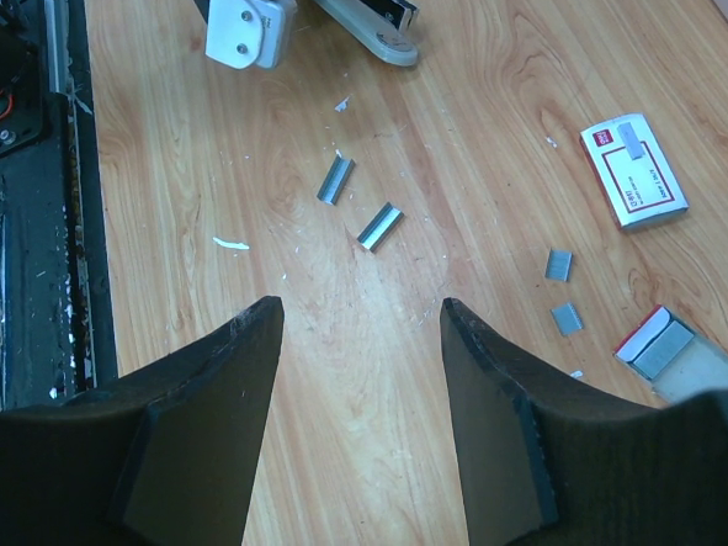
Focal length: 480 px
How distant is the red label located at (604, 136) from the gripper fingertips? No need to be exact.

229 mm

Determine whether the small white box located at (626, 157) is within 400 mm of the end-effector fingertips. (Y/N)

Y

